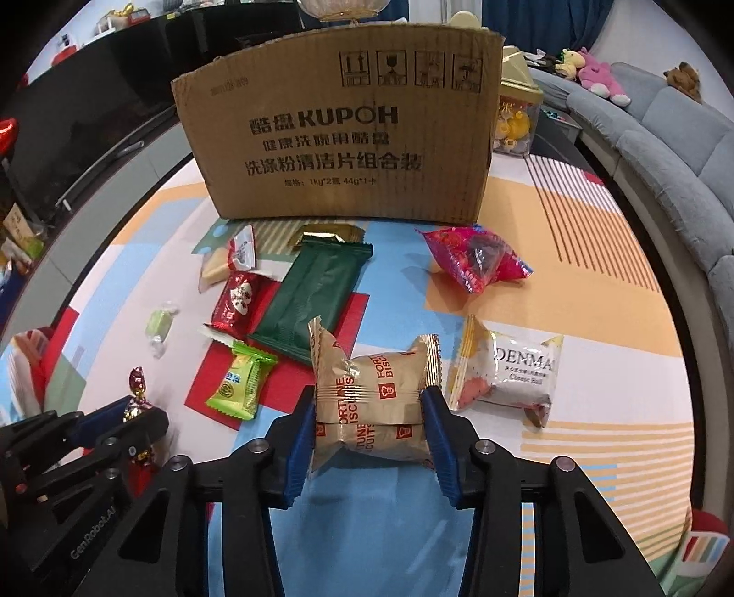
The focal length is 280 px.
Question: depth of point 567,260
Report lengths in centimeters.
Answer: approx. 18.9 centimeters

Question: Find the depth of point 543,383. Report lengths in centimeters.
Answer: approx. 11.3 centimeters

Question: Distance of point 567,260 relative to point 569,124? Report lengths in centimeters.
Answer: approx. 153.6 centimeters

